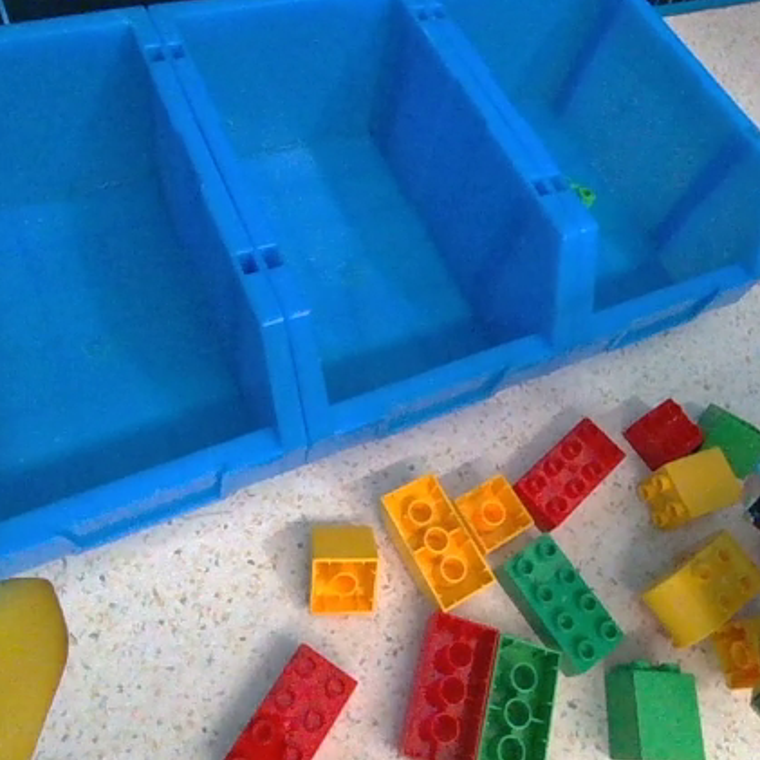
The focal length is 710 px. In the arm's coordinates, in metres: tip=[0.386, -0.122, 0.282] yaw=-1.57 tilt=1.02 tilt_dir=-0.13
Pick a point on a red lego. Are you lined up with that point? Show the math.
Red lego: at (273, 751)
Where the gripper would land if lowered vertically: (292, 727)
Offset right in the image ≈ -0.007 m
Offset up in the image ≈ -0.009 m
Image right, in the arm's axes = (cos(yaw), sin(yaw)) = (cos(-1.57), sin(-1.57)) = (0.001, -1.000)
Image up, in the arm's axes = (-sin(yaw), cos(yaw)) = (1.000, 0.001)
Move = offset right × image right + offset up × image up = -0.007 × (0.001, -1.000) + (-0.009) × (1.000, 0.001) = (-0.009, 0.007) m
Goal = tip + move = (0.386, -0.122) + (-0.009, 0.007) = (0.377, -0.115) m
Length of the move = √((-0.009)² + 0.007²) = 0.011 m
Lined up (within 0.02 m)? 0.011 < 0.02, so yes
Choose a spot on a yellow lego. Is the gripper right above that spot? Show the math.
Yellow lego: at (441, 553)
Where the gripper would land if lowered vertically: (292, 727)
Offset right in the image ≈ 0.067 m
Offset up in the image ≈ 0.079 m
Image right, in the arm's axes = (cos(yaw), sin(yaw)) = (cos(-1.57), sin(-1.57)) = (0.001, -1.000)
Image up, in the arm's axes = (-sin(yaw), cos(yaw)) = (1.000, 0.001)
Move = offset right × image right + offset up × image up = 0.067 × (0.001, -1.000) + 0.079 × (1.000, 0.001) = (0.079, -0.067) m
Goal = tip + move = (0.386, -0.122) + (0.079, -0.067) = (0.465, -0.189) m
Length of the move = √(0.079² + (-0.067)²) = 0.104 m
Lined up (within 0.02 m)? 0.104 ≥ 0.02, so no
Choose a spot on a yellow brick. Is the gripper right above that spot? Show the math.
Yellow brick: at (493, 511)
Where the gripper would land if lowered vertically: (292, 727)
Offset right in the image ≈ 0.097 m
Offset up in the image ≈ 0.104 m
Image right, in the arm's axes = (cos(yaw), sin(yaw)) = (cos(-1.57), sin(-1.57)) = (0.001, -1.000)
Image up, in the arm's axes = (-sin(yaw), cos(yaw)) = (1.000, 0.001)
Move = offset right × image right + offset up × image up = 0.097 × (0.001, -1.000) + 0.104 × (1.000, 0.001) = (0.104, -0.097) m
Goal = tip + move = (0.386, -0.122) + (0.104, -0.097) = (0.490, -0.219) m
Length of the move = √(0.104² + (-0.097)²) = 0.142 m
Lined up (within 0.02 m)? 0.142 ≥ 0.02, so no
